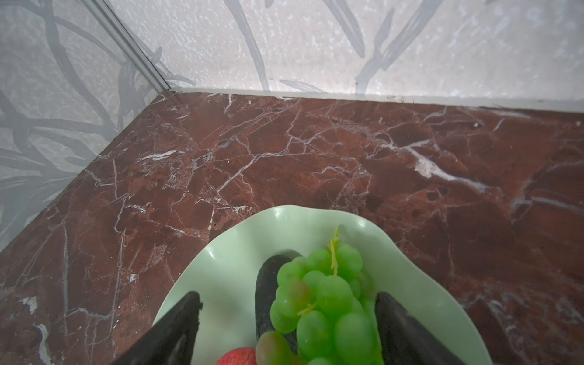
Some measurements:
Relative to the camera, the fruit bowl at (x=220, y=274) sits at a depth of 19.1 cm.
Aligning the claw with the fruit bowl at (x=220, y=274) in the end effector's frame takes 5.8 cm to the left and 6.9 cm down.
